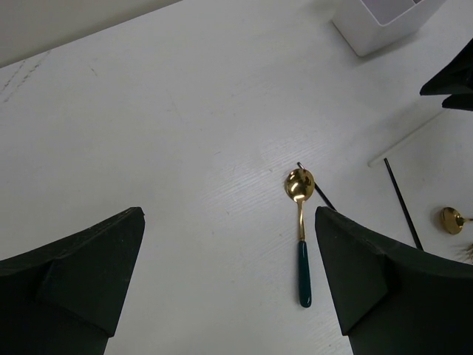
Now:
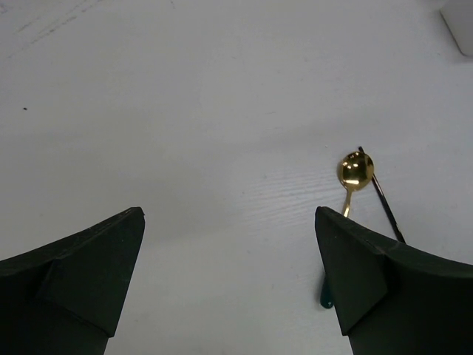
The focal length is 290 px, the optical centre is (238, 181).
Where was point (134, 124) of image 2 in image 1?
[97, 201]
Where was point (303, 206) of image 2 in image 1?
[266, 228]
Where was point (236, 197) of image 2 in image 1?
[208, 238]
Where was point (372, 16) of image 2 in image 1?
[278, 38]
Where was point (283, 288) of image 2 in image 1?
[269, 302]
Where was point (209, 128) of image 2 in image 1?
[166, 184]
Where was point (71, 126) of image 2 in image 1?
[36, 221]
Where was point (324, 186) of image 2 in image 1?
[279, 205]
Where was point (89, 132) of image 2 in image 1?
[56, 220]
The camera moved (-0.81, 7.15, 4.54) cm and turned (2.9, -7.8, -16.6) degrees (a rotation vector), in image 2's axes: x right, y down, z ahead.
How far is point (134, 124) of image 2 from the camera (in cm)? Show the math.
Same point in image 1: (97, 201)
Lens distortion: small
With the camera's turn undone = (97, 201) rotated by (-2.9, 7.8, 16.6) degrees = (141, 181)
Parallax in y = 181 − 124 = 57 px
Pixels from centre = 181 − 181 = 0 px
Depth = (focal length × move down − pixels from centre × move ahead) ÷ parallax = (290 × 7.15 − 0 × 4.54) ÷ 57 = (2073.5 − 0) ÷ 57 = 2073.5 ÷ 57 = 36.4 cm
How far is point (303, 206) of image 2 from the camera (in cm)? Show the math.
Same point in image 1: (266, 228)
Lens distortion: small
With the camera's turn undone = (266, 228) rotated by (-2.9, 7.8, 16.6) degrees = (289, 256)
Parallax in y = 256 − 206 = 50 px
Pixels from centre = 256 − 181 = 75 px
Depth = (focal length × move down − pixels from centre × move ahead) ÷ parallax = (290 × 7.15 − 75 × 4.54) ÷ 50 = (2073.5 − 340.5) ÷ 50 = 1733 ÷ 50 = 34.7 cm
